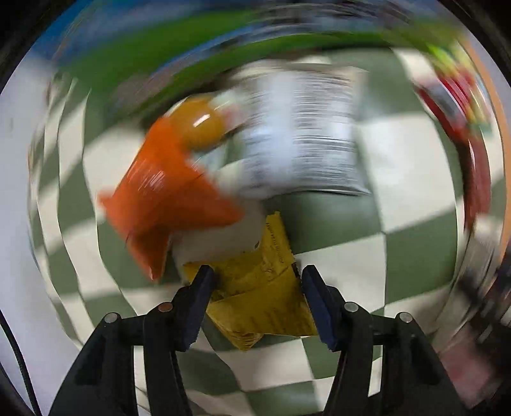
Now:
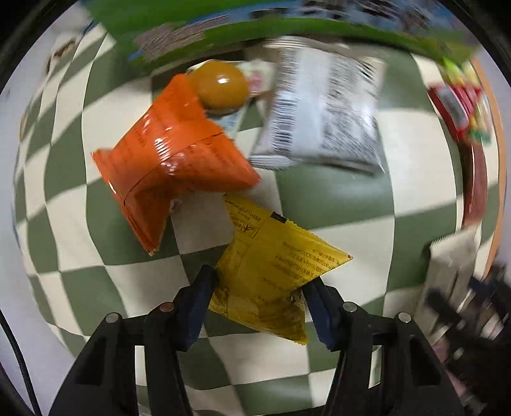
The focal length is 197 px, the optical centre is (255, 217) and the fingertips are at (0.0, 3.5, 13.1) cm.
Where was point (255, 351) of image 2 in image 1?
[262, 359]
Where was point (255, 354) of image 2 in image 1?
[262, 362]
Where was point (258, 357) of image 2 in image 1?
[265, 364]
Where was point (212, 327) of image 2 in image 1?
[219, 337]
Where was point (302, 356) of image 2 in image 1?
[304, 365]
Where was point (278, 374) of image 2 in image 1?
[284, 380]
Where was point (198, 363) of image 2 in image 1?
[207, 371]
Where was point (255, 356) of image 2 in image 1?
[263, 363]
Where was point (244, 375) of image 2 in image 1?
[253, 381]
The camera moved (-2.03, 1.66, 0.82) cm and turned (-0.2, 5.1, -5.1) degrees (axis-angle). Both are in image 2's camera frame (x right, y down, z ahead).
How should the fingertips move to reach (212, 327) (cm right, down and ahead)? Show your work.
In image 1: (219, 337)
Lens distortion: too large to triangulate
Estimated depth ≈ 13.8 cm
Right of the camera ≈ -3.5 cm
Down from the camera ≈ 8.8 cm
From the fingertips = (right, down, depth) - fingertips = (-3.5, 8.8, 13.8) - (0.0, 3.5, 13.1) = (-3.5, 5.3, 0.7) cm
If I closed now, would that point be between the fingertips? no
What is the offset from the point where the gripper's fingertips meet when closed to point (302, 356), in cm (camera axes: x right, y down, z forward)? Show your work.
In image 1: (304, 365)
Lens distortion: significant, but it mostly cancels in the depth
Without the rotation = (304, 365) rotated by (0.2, -5.1, 5.1) degrees = (273, 365)
Shift in x = 273 - 302 = -29 px
Pixels from centre = 273 - 255 = 18 px
Depth = (focal length · move right - pixels from centre · move ahead) / shift = (197 · (-2.03) - 18 · 0.82) / (-29) = (-399.91 - 14.76) / (-29) = -414.67 / (-29) = 14.3 cm
Right of the camera ≈ 4.3 cm
Down from the camera ≈ 12.7 cm
From the fingertips = (right, down, depth) - fingertips = (4.3, 12.7, 14.3) - (0.0, 3.5, 13.1) = (4.3, 9.2, 1.2) cm
If I closed now, would that point be between the fingertips? no
